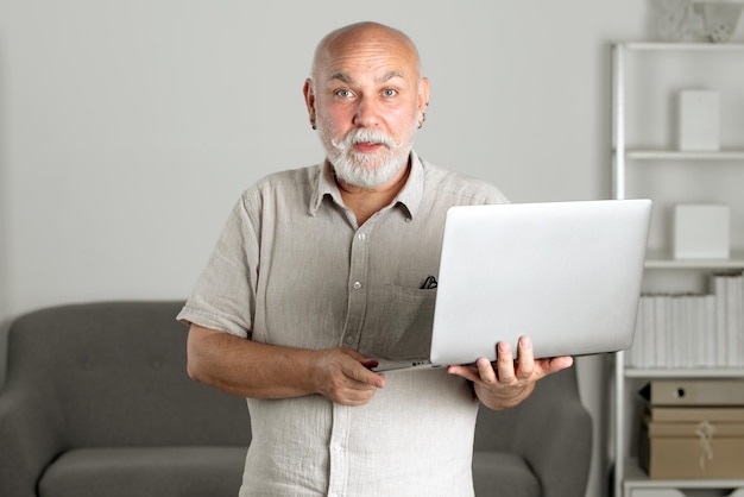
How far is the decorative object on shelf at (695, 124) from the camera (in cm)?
377.5
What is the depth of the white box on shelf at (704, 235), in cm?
376.0
